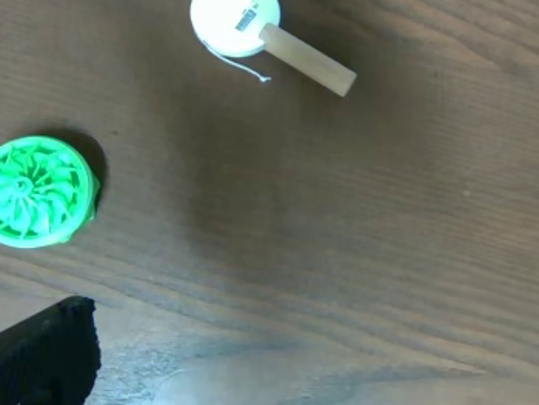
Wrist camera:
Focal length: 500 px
**Which edge of the photo, right or left, is the ribbed green plastic disc nearer to?**
Left.

**Is a small rightward camera yaw a good way to centre the ribbed green plastic disc?**
No.

